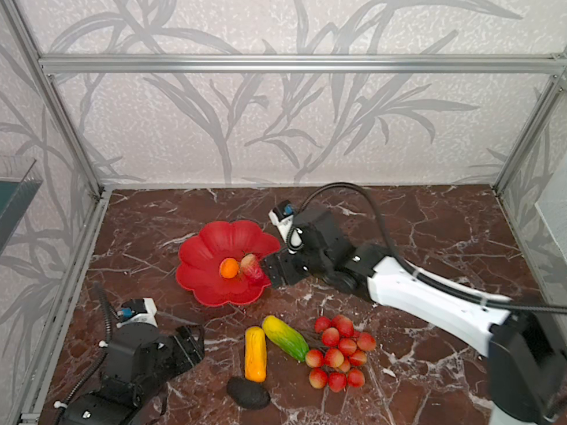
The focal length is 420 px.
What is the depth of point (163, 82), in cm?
101.9
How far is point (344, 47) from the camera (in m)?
0.96
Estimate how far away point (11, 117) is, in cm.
89.9
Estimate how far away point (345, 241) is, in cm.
67.9
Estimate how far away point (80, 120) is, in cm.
109.9
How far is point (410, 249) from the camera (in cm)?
110.3
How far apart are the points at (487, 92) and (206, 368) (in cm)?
93.4
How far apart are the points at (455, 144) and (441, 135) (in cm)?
5.8
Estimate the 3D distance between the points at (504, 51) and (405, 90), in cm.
22.8
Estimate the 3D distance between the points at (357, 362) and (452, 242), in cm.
44.7
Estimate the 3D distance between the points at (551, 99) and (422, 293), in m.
0.77
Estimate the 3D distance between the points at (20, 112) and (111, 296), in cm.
45.5
